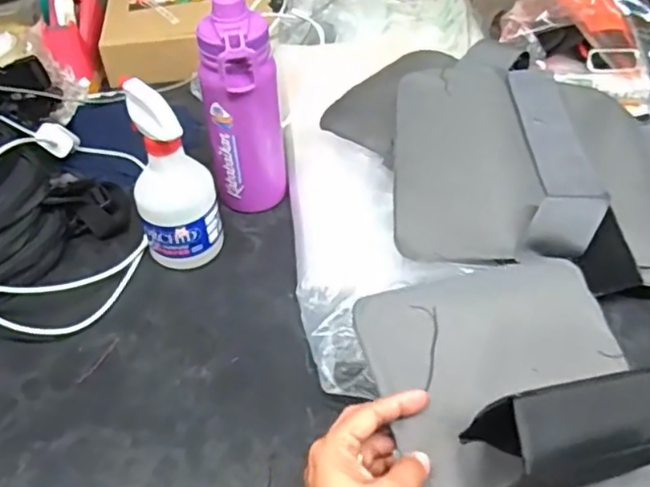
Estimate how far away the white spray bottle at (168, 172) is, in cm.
62.2
